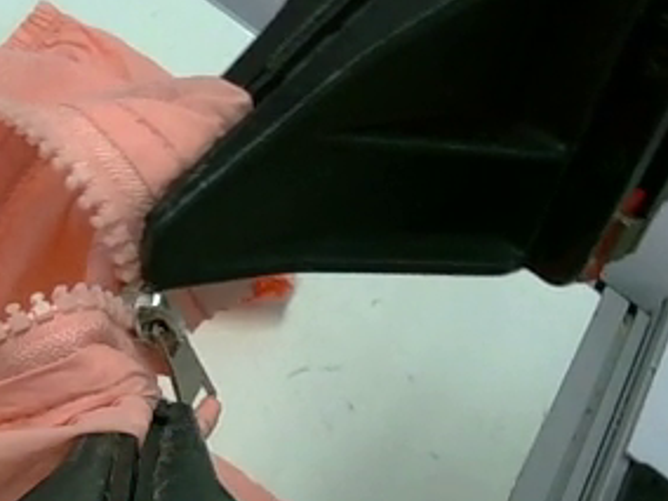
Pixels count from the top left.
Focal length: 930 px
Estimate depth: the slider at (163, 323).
147 millimeters
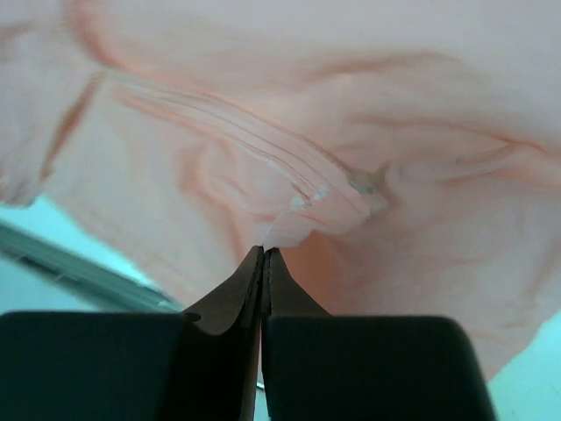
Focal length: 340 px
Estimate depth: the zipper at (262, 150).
182 millimeters
